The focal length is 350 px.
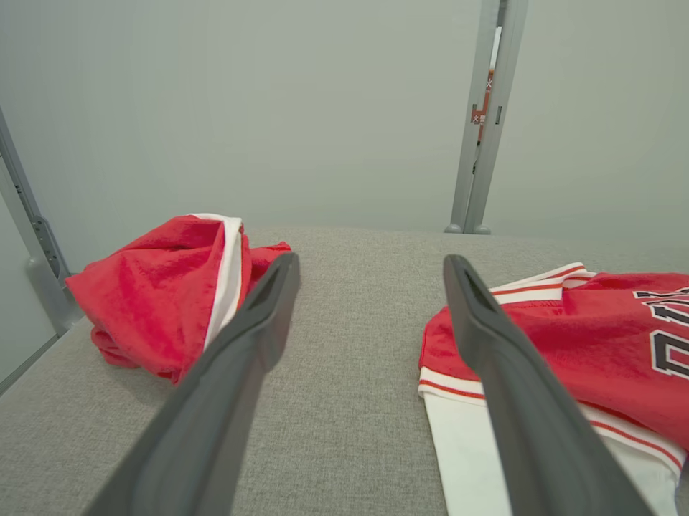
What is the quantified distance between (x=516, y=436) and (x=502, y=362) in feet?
0.046

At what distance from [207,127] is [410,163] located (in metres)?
0.423

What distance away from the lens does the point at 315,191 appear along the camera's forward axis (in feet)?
2.522

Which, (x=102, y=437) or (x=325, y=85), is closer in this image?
(x=102, y=437)

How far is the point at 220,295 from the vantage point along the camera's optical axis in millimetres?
238

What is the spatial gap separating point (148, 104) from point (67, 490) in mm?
707

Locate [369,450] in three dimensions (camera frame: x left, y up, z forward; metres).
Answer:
(-0.016, -0.116, 0.213)

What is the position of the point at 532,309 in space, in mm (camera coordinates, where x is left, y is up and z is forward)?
(-132, -37, 242)

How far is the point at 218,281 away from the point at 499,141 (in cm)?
64.7

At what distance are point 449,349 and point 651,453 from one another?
0.130m

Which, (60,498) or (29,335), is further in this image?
(29,335)

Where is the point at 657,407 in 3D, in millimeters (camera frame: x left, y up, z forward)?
(-183, -88, 193)

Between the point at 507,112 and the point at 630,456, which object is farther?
the point at 507,112

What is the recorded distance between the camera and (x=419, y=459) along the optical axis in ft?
0.681

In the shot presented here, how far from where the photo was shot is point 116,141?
742 mm

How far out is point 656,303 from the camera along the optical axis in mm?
219

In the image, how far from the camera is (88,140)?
744 millimetres

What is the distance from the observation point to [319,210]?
78.9 centimetres

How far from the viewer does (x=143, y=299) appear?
0.255 metres

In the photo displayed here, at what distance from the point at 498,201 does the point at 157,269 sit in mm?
690

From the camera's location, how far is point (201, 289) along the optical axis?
0.776 feet

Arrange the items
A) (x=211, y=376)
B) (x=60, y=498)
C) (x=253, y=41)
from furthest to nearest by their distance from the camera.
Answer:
(x=253, y=41), (x=60, y=498), (x=211, y=376)

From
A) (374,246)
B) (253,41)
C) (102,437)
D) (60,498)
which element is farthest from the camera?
(253,41)
